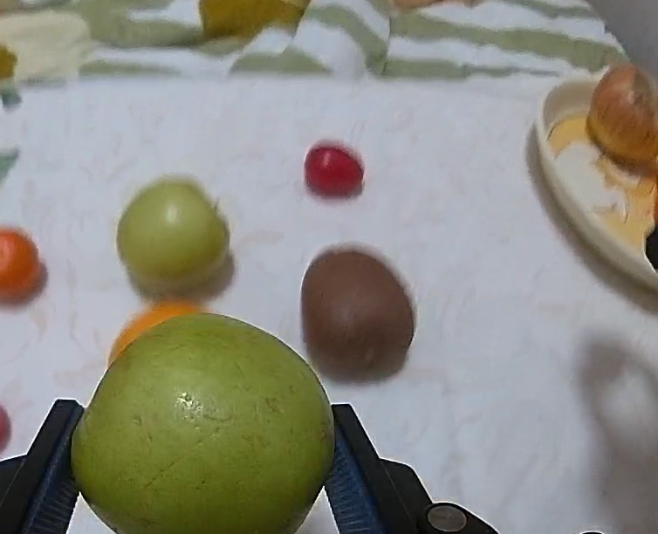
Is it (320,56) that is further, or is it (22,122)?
(320,56)

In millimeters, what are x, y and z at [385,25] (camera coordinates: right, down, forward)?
(100, -362, 758)

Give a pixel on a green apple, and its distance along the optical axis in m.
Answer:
(202, 439), 0.081 m

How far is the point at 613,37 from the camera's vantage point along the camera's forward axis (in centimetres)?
86.5

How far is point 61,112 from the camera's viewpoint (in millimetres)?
332

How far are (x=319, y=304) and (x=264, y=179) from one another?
111mm

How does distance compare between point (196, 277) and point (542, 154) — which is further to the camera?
point (542, 154)

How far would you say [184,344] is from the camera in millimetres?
89

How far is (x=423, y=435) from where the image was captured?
9.55 inches

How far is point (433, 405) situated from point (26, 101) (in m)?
0.339

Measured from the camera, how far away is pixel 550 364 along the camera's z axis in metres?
0.274

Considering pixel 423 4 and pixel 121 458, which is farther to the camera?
pixel 423 4

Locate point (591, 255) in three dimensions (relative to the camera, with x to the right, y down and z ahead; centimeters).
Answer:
(17.4, -0.8, 32.3)

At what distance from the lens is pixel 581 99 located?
387 mm

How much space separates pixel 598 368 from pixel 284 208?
20.5 cm

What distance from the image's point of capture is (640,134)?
334 mm

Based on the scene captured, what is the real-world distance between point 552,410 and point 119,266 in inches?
9.56

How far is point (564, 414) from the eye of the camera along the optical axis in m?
0.259
